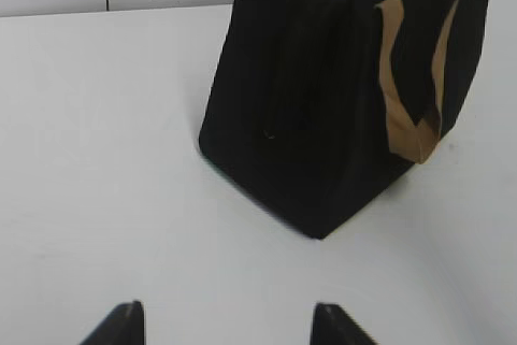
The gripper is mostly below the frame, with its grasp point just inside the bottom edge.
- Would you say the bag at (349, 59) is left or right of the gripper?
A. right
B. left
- A. right
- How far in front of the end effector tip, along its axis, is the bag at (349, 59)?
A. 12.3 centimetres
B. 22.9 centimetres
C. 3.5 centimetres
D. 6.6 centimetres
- B. 22.9 centimetres
